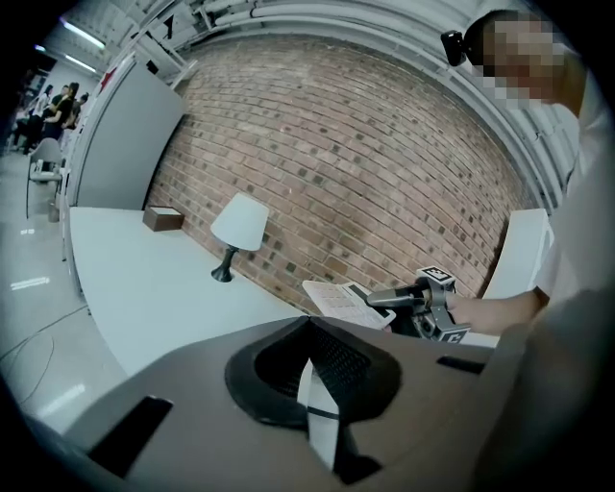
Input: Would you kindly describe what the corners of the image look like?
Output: Dark, with fisheye vignetting.
Input: distance from camera to point column 342, row 365 (meters)? Use a full sentence.
Output: Point column 342, row 365 is at a depth of 0.069 meters.
Input: Determine the distance from point column 209, row 195 to point column 278, row 240. Measure in meters. Use a full sentence.
Output: Between point column 209, row 195 and point column 278, row 240, the distance is 0.471 meters.
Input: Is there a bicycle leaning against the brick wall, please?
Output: No, there isn't.
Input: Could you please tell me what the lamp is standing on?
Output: The lamp is standing on the white table.
Input: Give me the depth of the point at column 336, row 299. Measure in meters. Use a full sentence.
Output: Seen from the camera, the point at column 336, row 299 lies at a depth of 0.217 meters.
Input: From where the camera is, is point column 413, row 296 the more distant one compared to point column 267, row 293? (Y/N)
Output: N
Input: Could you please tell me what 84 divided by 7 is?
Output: 84 divided by 7 is 12.
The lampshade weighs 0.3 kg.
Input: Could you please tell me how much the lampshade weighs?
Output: The lampshade weighs 0.3 kg.
